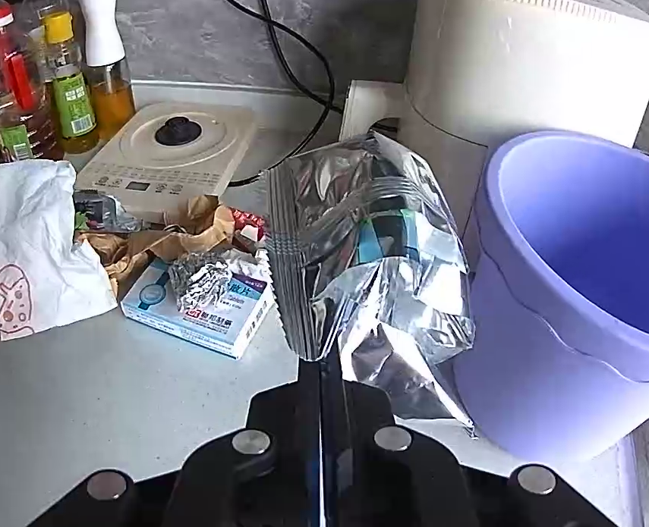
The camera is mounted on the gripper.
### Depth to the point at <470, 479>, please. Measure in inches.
3.0 inches

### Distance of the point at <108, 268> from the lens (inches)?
13.9 inches

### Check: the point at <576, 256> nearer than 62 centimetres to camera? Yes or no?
yes

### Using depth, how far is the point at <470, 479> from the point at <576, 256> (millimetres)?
318 millimetres

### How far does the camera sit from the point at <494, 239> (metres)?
0.216 metres

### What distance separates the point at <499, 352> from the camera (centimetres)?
24.8 centimetres

